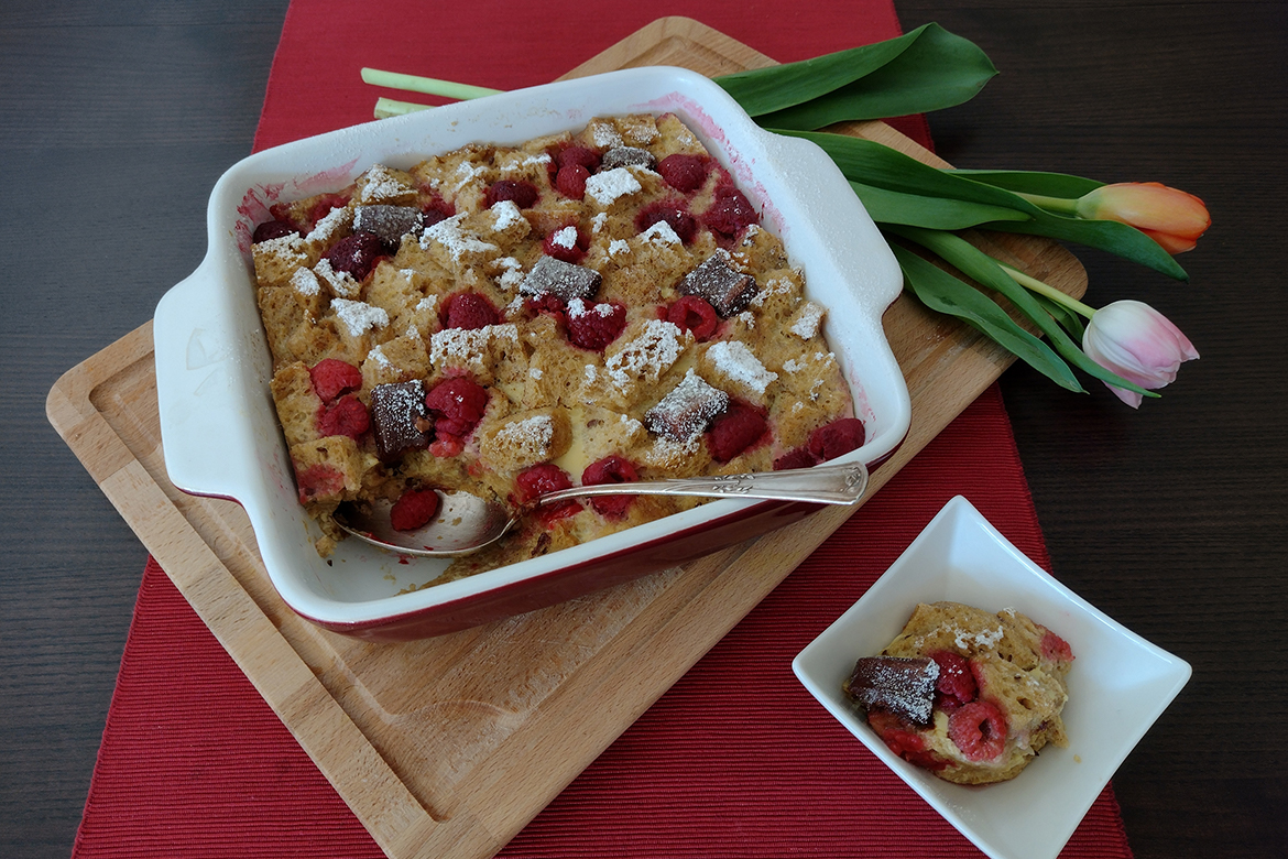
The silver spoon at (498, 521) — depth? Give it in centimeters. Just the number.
39.5
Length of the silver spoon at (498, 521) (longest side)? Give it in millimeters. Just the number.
207
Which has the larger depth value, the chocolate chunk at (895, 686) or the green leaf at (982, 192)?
green leaf
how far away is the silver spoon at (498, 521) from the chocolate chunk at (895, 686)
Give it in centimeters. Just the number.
16.2
